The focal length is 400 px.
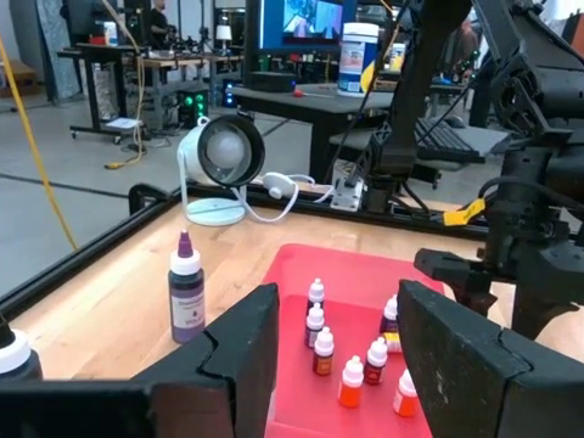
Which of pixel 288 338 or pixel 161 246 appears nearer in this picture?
pixel 288 338

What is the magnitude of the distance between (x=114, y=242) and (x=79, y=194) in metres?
2.70

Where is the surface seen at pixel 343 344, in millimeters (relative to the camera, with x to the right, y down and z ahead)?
(56, 136, 422)

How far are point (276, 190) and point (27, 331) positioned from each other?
0.47 metres

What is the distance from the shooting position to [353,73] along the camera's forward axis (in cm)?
138.7

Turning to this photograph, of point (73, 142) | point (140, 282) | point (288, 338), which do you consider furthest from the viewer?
point (73, 142)

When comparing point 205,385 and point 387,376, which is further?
point 387,376

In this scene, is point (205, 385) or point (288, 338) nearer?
point (205, 385)

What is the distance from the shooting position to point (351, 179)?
0.84 m

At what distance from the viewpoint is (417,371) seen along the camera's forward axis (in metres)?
0.09

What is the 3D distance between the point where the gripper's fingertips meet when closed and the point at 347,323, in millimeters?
367

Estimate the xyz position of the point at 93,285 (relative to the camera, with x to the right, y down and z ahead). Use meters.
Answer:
(-0.247, 0.082, 0.491)

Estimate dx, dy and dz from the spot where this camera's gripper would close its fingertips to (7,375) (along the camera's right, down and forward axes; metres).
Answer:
(-0.201, 0.084, 0.153)

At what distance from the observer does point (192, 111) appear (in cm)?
481.7

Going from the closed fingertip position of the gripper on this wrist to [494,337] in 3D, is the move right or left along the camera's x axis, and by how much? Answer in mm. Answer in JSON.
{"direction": "right", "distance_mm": 24}

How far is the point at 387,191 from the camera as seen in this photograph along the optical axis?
2.347 feet

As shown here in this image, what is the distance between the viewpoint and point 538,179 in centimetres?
33.4

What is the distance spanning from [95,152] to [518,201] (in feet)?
13.79

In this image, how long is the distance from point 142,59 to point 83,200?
1843mm

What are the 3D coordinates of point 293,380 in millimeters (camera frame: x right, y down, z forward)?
(2, 154, 373)

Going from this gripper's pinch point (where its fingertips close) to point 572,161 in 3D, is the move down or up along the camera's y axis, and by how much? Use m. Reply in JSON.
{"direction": "up", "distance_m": 0.066}

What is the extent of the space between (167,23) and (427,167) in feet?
13.63

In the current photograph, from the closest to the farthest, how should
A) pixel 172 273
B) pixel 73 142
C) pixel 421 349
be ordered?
pixel 421 349 < pixel 172 273 < pixel 73 142

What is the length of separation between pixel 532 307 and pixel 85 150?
4341mm

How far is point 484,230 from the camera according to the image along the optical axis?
72.7 centimetres

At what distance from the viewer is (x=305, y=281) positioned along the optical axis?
49.3 cm

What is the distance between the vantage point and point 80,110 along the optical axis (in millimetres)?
5169
